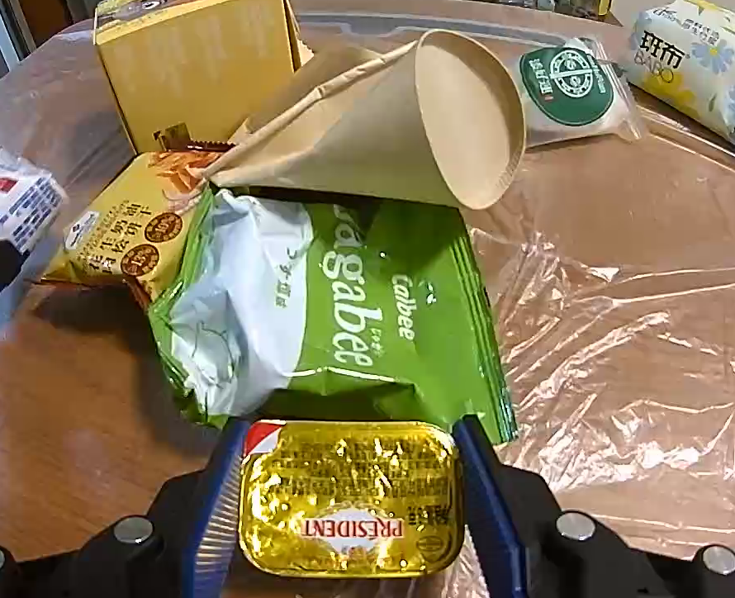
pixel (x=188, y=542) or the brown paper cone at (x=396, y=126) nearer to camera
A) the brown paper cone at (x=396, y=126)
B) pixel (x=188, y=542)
B)

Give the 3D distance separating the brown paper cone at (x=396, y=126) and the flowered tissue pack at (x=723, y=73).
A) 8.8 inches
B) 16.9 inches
A)

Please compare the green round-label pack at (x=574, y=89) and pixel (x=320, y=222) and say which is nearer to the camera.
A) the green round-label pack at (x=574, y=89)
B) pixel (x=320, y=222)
B)

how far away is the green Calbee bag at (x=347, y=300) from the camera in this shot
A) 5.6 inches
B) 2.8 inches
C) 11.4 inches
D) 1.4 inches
A)

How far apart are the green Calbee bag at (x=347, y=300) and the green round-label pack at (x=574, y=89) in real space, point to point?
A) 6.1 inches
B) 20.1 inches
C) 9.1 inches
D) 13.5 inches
A)

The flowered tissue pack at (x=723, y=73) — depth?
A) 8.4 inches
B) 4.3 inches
A)

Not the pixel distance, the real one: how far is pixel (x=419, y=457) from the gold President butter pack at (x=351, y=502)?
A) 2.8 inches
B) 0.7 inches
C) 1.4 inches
B)

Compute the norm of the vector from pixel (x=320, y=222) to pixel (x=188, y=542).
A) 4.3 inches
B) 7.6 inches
A)

